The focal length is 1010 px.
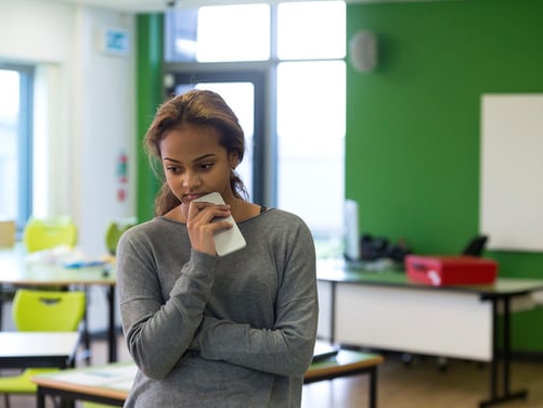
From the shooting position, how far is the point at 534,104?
7742 millimetres

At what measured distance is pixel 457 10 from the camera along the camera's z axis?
26.2 ft

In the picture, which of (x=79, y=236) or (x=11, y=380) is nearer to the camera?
(x=11, y=380)

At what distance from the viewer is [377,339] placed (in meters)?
6.76

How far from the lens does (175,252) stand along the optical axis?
6.07ft

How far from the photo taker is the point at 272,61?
28.6 ft

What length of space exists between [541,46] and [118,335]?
422cm

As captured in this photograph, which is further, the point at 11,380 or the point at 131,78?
the point at 131,78

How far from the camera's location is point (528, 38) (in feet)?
25.7

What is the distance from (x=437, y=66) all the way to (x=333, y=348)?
480cm

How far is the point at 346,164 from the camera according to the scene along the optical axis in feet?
27.4

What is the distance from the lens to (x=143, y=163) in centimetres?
896

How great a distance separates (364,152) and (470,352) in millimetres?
2406

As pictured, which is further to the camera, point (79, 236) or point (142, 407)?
point (79, 236)

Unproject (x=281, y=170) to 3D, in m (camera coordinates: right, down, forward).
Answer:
(0.09, -0.29, 8.94)

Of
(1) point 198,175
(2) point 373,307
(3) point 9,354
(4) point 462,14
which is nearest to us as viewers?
(1) point 198,175

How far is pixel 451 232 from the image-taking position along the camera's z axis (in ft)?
26.3

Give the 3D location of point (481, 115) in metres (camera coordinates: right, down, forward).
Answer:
(1.65, -0.70, 7.92)

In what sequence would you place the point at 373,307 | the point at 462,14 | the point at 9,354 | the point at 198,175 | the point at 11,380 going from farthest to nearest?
the point at 462,14, the point at 373,307, the point at 11,380, the point at 9,354, the point at 198,175

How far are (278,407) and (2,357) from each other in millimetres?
2166

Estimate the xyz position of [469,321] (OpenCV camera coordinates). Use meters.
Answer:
(1.25, 0.74, 6.34)

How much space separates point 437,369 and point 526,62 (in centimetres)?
247

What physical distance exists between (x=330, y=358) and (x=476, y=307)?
289cm
